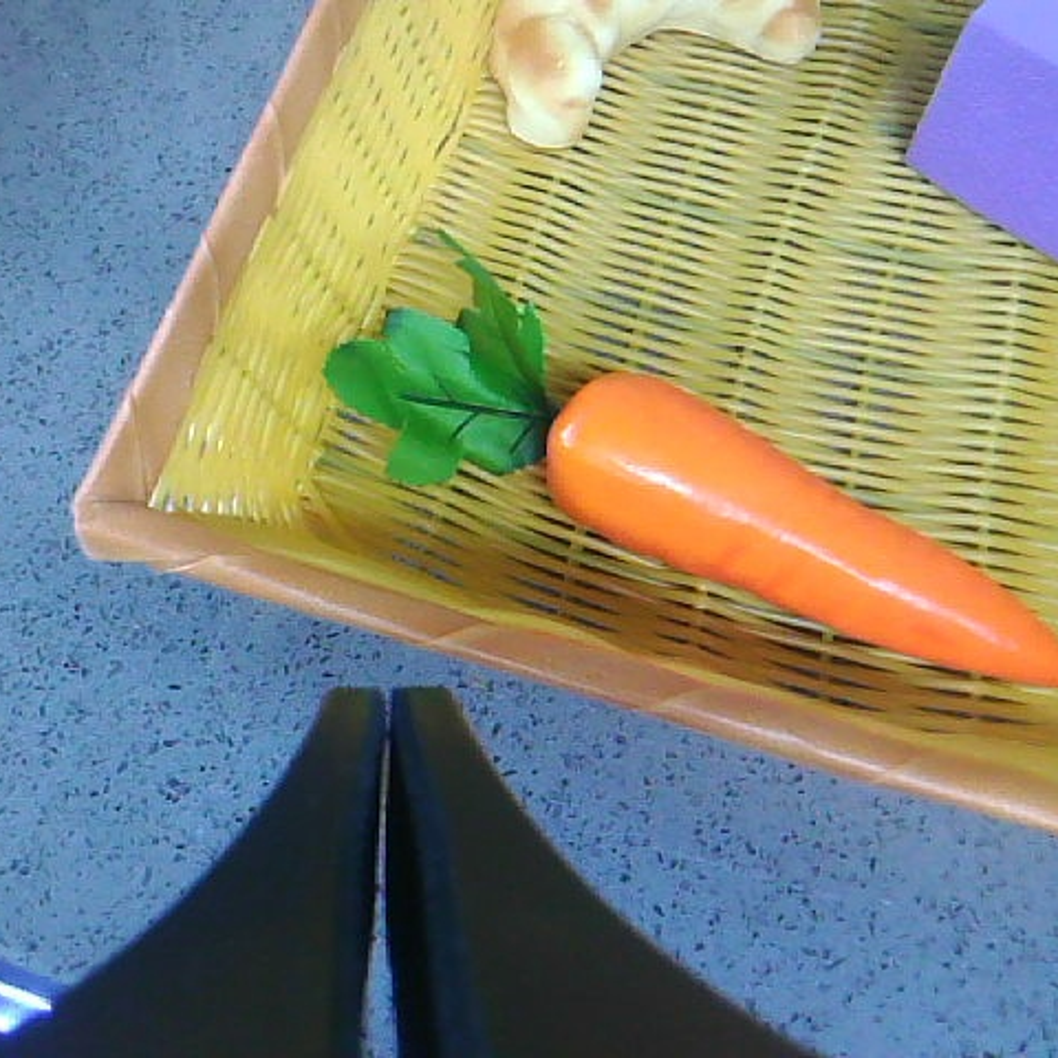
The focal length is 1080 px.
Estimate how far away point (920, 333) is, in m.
0.322
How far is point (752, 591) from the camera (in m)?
0.275
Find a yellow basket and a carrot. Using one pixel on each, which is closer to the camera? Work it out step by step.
Yellow basket: at (737, 236), depth: about 33.6 cm
Carrot: at (653, 468), depth: about 26.4 cm
Depths: 26.4 < 33.6
Closer to the camera: carrot
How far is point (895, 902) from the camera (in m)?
0.265
